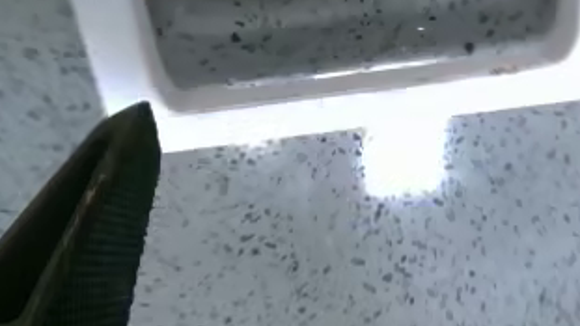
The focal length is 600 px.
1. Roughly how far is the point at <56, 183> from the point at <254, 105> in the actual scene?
7.9 cm.
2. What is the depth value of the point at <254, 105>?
16.8 cm.
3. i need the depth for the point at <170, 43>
19.5 cm.
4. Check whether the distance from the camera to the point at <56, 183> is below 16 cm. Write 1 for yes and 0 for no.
1
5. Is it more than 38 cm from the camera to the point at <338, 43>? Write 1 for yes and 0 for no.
0
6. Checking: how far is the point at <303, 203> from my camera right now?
22.0 cm.
